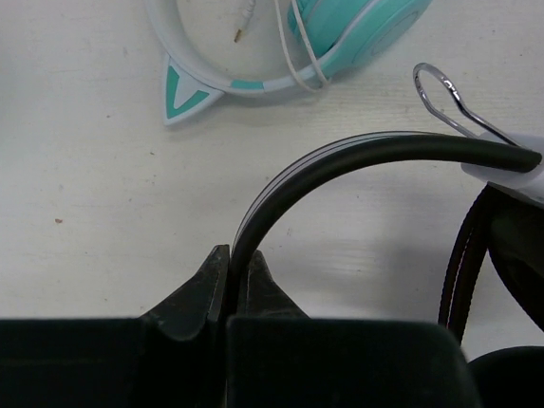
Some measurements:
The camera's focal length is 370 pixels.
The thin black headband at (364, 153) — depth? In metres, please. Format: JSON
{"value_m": 0.110}
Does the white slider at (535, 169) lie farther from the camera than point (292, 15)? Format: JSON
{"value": false}
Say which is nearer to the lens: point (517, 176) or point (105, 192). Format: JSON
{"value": "point (517, 176)"}
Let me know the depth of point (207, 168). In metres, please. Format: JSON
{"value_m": 0.292}
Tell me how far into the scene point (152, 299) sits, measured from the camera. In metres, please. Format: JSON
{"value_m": 0.311}
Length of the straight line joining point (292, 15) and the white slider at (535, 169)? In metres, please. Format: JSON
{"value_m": 0.161}
